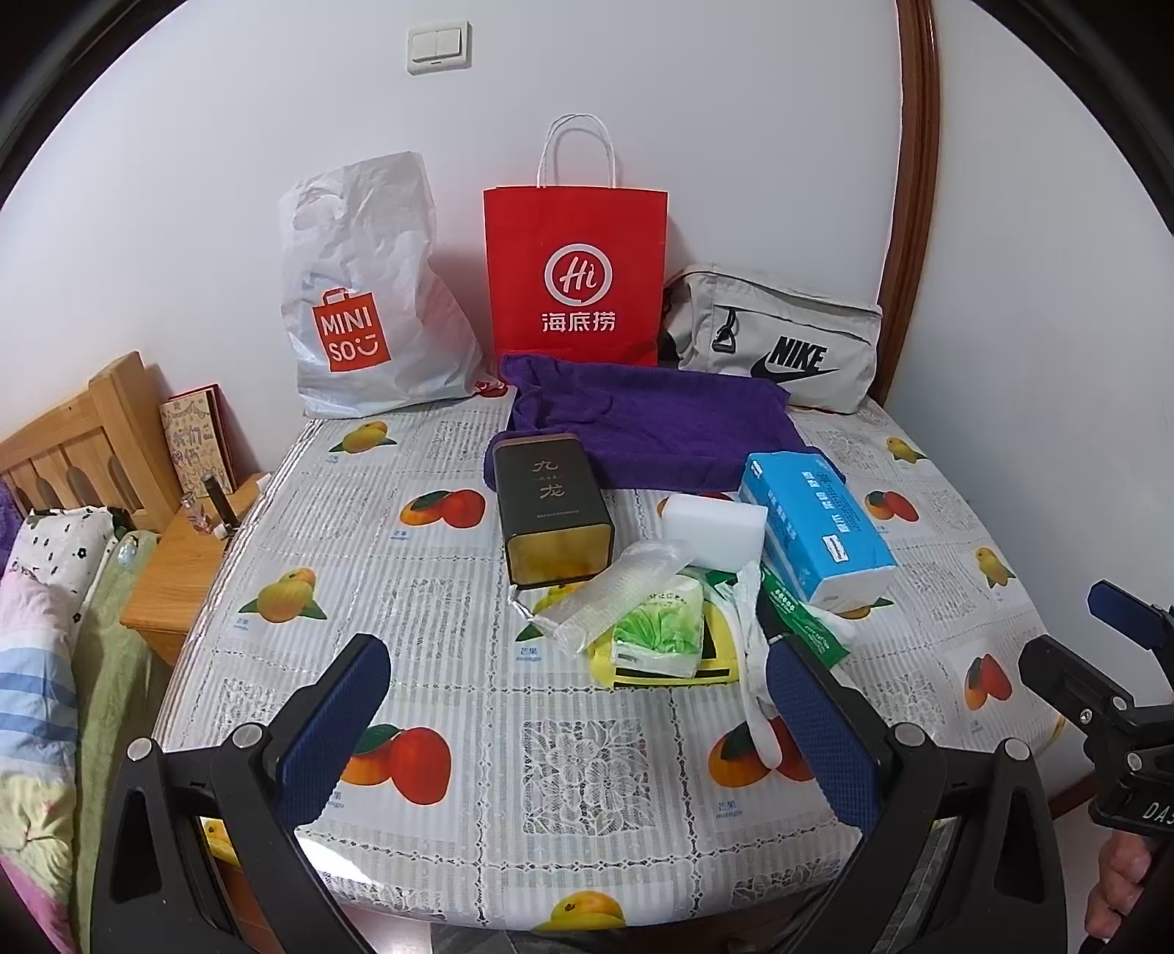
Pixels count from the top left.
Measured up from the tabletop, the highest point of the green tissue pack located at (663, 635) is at 6cm.
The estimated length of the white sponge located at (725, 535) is 8cm.
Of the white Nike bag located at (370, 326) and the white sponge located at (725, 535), the white sponge is less tall.
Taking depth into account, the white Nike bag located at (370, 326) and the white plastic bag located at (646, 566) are 40cm apart.
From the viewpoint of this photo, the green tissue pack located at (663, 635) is 26cm away.
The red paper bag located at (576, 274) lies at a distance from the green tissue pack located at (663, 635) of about 45cm.
